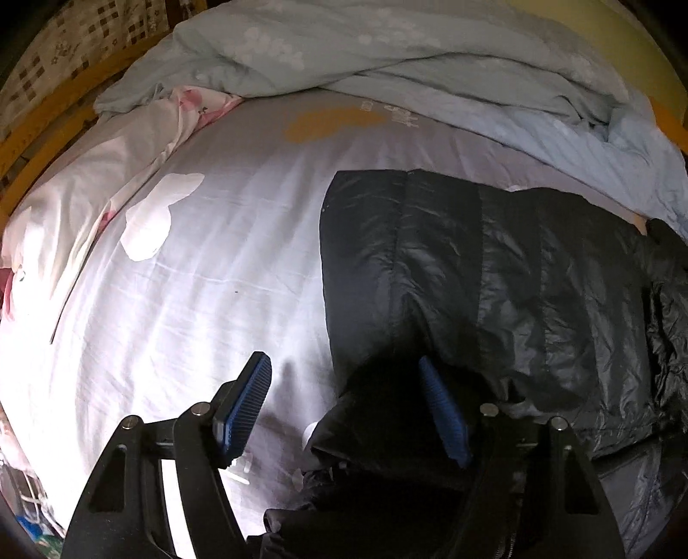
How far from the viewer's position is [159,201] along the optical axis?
0.804 feet

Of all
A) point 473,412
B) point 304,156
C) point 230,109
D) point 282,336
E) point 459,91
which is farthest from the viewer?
point 230,109

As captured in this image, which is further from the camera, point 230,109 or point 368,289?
point 230,109

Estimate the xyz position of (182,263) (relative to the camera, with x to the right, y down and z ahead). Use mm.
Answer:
(-134, -21, 193)

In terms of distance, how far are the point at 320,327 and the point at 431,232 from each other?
0.086m

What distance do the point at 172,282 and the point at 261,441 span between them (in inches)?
5.56

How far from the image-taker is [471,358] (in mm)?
107

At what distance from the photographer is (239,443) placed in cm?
7.1

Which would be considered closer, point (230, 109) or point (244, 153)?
point (244, 153)

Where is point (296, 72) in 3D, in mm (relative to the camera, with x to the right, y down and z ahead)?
(-78, -365, 336)

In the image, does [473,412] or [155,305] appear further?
[155,305]

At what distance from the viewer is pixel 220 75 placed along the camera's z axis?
34.7 centimetres

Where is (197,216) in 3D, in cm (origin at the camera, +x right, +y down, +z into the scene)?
(-14.1, -7.0, 22.4)

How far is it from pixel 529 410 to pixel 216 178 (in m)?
0.335

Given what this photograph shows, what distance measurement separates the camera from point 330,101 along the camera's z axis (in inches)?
14.17

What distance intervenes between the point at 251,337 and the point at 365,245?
90mm

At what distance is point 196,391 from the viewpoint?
0.463 ft

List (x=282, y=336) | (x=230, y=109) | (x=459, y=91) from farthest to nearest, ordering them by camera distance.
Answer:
(x=230, y=109) → (x=459, y=91) → (x=282, y=336)

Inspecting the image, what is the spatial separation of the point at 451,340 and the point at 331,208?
97mm

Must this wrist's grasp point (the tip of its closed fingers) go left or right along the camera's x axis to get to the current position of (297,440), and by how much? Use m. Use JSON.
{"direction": "left", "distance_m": 0.024}

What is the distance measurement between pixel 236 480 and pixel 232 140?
384 millimetres

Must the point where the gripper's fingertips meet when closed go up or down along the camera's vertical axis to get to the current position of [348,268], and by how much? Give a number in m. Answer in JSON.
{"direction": "up", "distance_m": 0.044}

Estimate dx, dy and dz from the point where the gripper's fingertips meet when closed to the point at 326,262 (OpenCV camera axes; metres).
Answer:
(-0.008, -0.048, 0.008)

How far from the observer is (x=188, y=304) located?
0.172 metres

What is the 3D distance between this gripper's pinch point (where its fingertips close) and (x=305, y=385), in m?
0.032

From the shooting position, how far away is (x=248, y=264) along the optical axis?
0.188 meters

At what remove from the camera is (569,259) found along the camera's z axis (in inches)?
5.15
